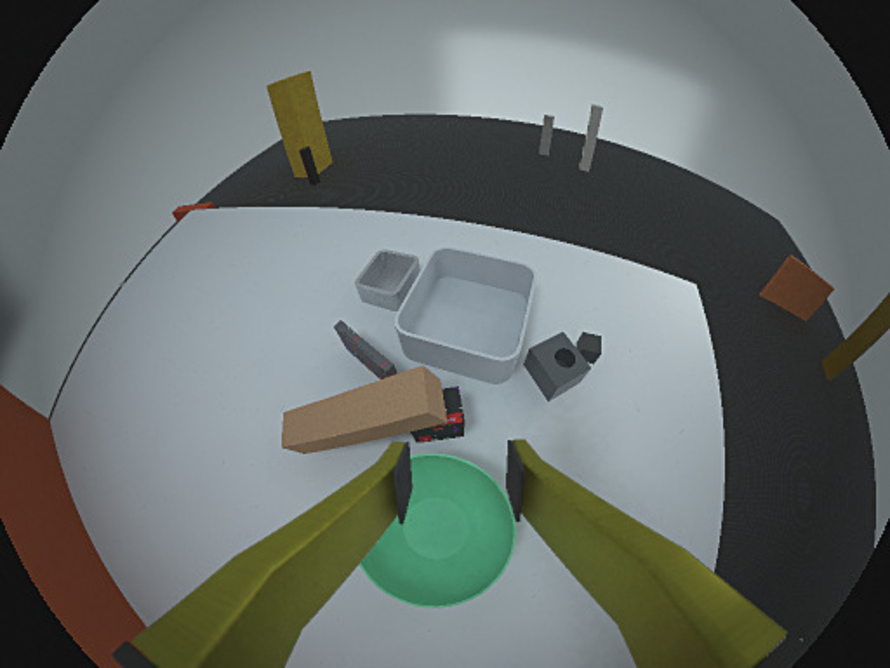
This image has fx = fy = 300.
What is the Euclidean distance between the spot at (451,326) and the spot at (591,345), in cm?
24.5 cm
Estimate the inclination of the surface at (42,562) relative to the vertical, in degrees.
0 deg
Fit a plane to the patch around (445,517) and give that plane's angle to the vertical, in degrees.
90 deg
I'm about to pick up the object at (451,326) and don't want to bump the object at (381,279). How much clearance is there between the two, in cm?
3.0 cm
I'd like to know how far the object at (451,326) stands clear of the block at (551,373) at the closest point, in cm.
1.3 cm
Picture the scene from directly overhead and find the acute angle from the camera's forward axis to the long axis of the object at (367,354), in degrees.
46 deg
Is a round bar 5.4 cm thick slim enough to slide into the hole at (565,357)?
no
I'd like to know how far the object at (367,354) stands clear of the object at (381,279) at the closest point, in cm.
9.0 cm
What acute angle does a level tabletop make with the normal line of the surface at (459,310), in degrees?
90 deg
